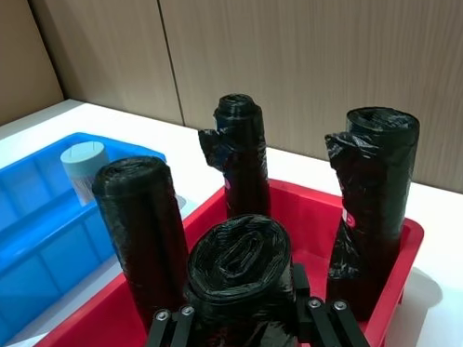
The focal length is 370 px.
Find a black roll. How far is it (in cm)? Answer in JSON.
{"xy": [234, 148], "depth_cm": 29.2}
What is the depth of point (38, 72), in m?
0.812
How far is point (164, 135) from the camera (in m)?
0.648
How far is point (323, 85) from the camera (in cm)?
46.2
